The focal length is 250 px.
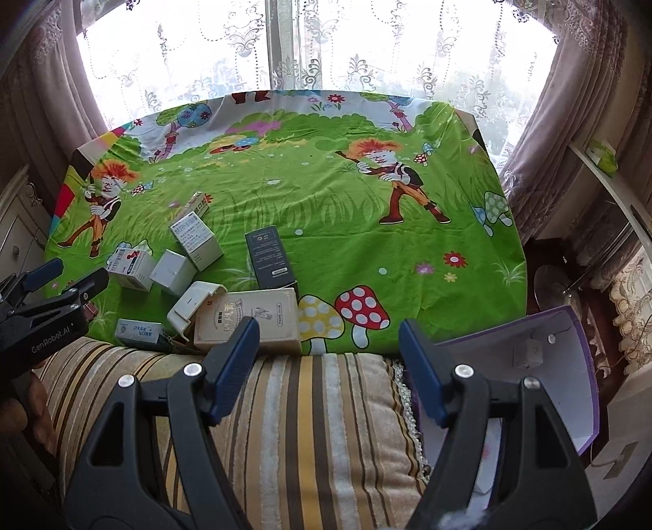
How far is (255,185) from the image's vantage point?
1.313 feet

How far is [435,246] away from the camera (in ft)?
1.075

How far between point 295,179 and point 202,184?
174mm

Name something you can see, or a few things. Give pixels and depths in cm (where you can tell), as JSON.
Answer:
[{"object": "striped plush cushion", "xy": [310, 416], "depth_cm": 14.8}, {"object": "pale shelf", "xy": [587, 163]}]

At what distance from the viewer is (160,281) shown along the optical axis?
0.803 feet

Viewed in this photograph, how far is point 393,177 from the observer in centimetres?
42.0

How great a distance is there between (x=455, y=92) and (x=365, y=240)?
0.685 m

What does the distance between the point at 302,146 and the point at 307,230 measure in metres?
0.238

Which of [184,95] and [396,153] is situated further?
[184,95]

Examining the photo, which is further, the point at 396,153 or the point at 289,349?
the point at 396,153

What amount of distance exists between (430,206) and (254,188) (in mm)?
290

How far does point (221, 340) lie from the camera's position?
19.4 cm

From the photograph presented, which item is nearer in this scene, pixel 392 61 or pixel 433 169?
pixel 433 169

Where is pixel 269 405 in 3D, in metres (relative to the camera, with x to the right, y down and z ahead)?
(-0.043, 0.108, 0.152)

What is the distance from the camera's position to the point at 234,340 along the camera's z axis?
9.3cm

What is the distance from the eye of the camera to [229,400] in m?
0.071

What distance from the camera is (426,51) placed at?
518 mm

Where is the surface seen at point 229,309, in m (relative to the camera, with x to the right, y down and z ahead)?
(-0.091, 0.051, 0.211)
